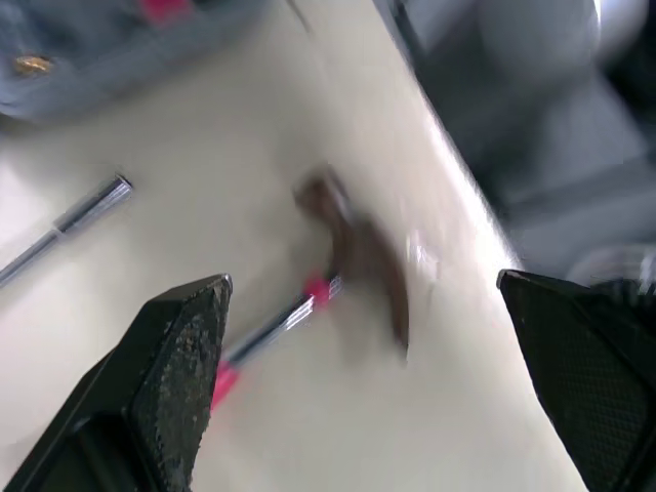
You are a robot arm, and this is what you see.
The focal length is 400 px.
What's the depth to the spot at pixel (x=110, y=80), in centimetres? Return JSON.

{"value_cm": 14.6}

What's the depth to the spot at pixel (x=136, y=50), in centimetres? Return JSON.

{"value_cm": 14.8}

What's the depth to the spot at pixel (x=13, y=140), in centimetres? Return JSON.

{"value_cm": 15.7}

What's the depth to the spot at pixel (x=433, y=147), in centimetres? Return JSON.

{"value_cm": 17.0}

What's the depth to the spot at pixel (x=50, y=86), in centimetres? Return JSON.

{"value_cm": 14.7}

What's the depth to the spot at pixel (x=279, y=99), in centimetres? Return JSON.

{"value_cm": 16.5}

